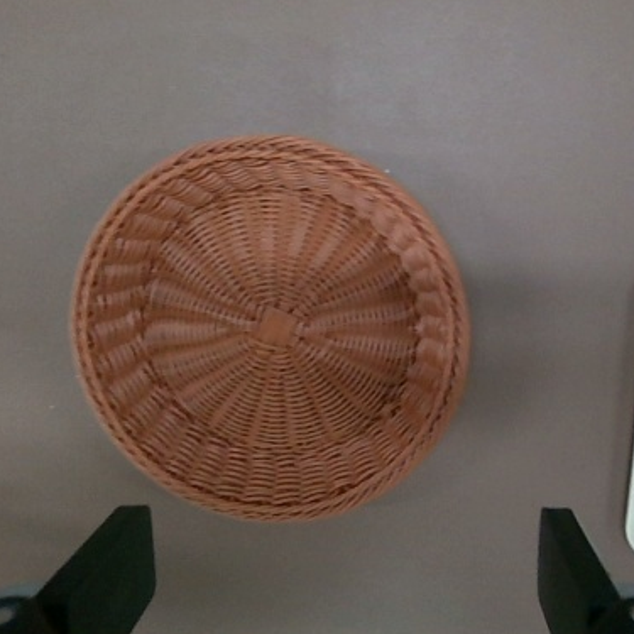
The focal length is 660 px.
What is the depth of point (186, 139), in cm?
50.7
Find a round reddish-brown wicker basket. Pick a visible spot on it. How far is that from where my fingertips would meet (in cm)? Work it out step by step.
Where the fingertips would meet: at (351, 516), depth ≈ 16.3 cm
Round reddish-brown wicker basket: at (273, 327), depth ≈ 52.6 cm
Ahead = object depth − fingertip depth = 52.6 − 16.3 = 36.3 cm
Right of the fingertips ≈ -9.0 cm
Down from the fingertips ≈ -3.6 cm
Straight-line distance = √(ahead² + right² + down²) = √(36.3² + (-9.0)² + (-3.6)²) = 37.6 cm
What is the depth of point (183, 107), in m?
0.502
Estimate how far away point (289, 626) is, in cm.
59.4
